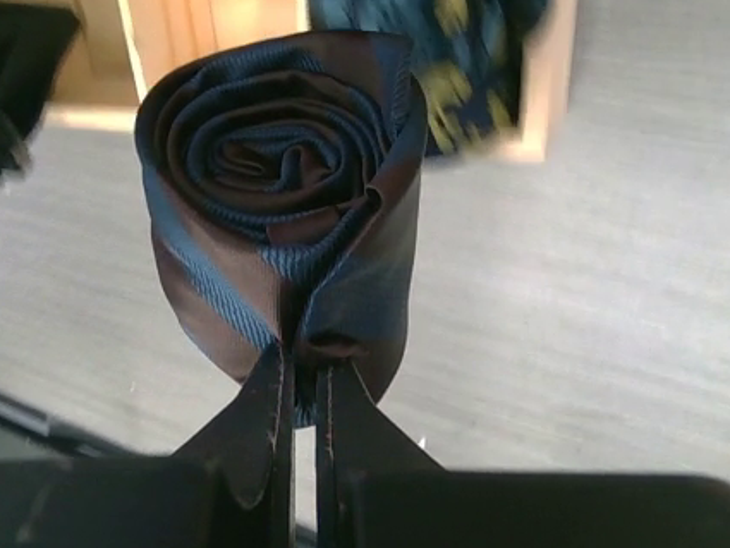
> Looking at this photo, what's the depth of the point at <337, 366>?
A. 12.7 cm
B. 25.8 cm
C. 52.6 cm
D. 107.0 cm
A. 12.7 cm
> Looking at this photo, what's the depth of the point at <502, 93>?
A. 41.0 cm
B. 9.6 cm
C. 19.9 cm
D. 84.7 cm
C. 19.9 cm
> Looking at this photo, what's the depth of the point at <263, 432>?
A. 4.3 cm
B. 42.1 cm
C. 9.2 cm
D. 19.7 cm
C. 9.2 cm
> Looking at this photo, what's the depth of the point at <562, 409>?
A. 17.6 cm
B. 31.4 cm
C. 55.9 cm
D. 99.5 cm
B. 31.4 cm
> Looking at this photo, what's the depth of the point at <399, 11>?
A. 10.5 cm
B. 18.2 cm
B. 18.2 cm
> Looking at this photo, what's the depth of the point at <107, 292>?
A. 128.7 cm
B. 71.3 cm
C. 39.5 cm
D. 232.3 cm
C. 39.5 cm
